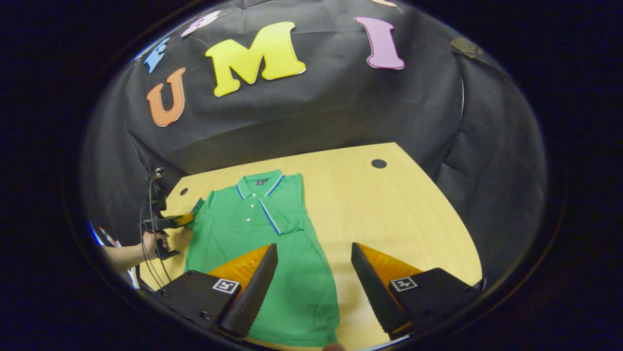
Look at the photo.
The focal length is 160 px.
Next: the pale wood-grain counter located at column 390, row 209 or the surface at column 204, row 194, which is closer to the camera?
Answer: The pale wood-grain counter located at column 390, row 209
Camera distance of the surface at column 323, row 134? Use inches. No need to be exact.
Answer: ~23 inches
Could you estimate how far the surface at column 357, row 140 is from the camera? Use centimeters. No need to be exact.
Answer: ~60 centimeters
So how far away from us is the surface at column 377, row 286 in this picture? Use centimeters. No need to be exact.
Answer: ~7 centimeters
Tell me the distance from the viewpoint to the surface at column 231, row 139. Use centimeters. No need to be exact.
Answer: ~56 centimeters
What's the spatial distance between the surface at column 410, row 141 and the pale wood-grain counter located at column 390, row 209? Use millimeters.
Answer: ~424 millimeters
